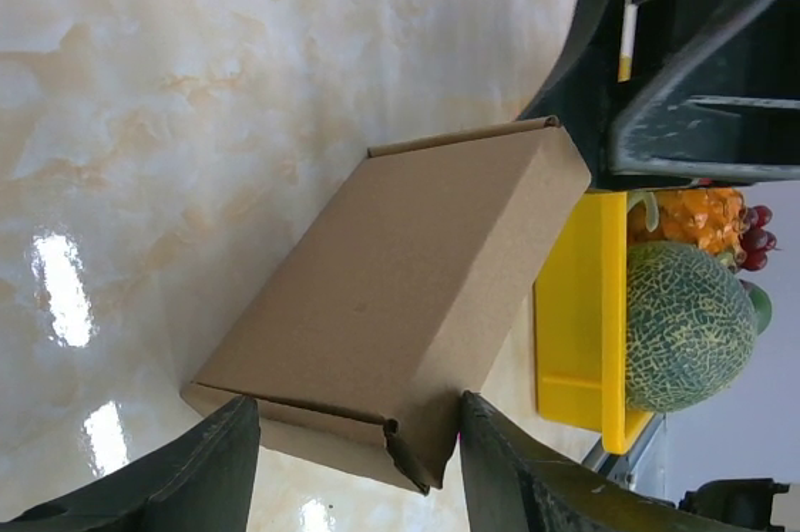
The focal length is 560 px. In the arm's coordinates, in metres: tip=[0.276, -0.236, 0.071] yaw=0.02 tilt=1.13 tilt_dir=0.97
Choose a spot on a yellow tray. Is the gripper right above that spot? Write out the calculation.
Yellow tray: at (580, 288)
Going straight down, the gripper lands at: (355, 409)
Gap right in the image: about 0.255 m
Gap up in the image: about 0.041 m
Image right, in the arm's axes = (cos(yaw), sin(yaw)) = (cos(0.02), sin(0.02)) = (1.000, 0.020)
Image up, in the arm's axes = (-sin(yaw), cos(yaw)) = (-0.020, 1.000)
Move = gap right * image right + gap up * image up = 0.255 * (1.000, 0.020) + 0.041 * (-0.020, 1.000) = (0.254, 0.046) m
New position = tip + move = (0.276, -0.236) + (0.254, 0.046) = (0.530, -0.190) m
Distance to move = sqrt(0.254^2 + 0.046^2) = 0.258 m
Lined up (within 0.02 m)? 0.258 >= 0.02, so no
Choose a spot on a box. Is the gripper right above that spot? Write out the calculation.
Box: at (383, 319)
Going straight down, the gripper lands at: (355, 409)
Gap right in the image: about 0.008 m
Gap up in the image: about 0.024 m
Image right, in the arm's axes = (cos(yaw), sin(yaw)) = (cos(0.02), sin(0.02)) = (1.000, 0.020)
Image up, in the arm's axes = (-sin(yaw), cos(yaw)) = (-0.020, 1.000)
Move = gap right * image right + gap up * image up = 0.008 * (1.000, 0.020) + 0.024 * (-0.020, 1.000) = (0.008, 0.024) m
New position = tip + move = (0.276, -0.236) + (0.008, 0.024) = (0.284, -0.212) m
Distance to move = sqrt(0.008^2 + 0.024^2) = 0.025 m
Lined up (within 0.02 m)? 0.025 >= 0.02, so no
